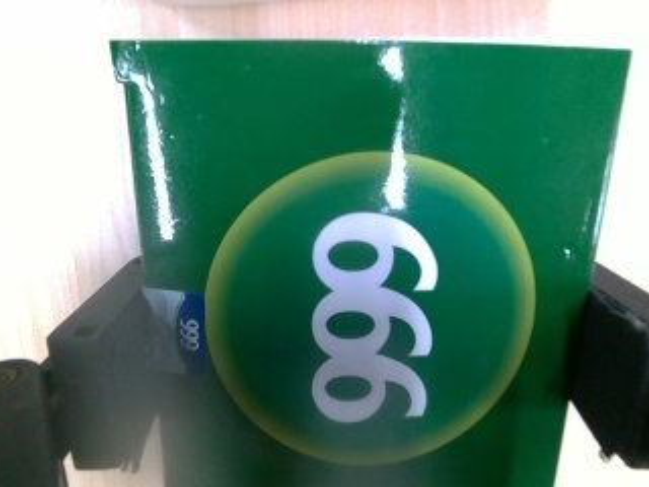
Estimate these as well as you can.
Prompt: How far is pixel (355, 382) from me, looking through this camera?
Response: about 7.8 centimeters

Prompt: Depth estimate for the green box seen at (374, 252), please.
Response: about 7.3 centimeters

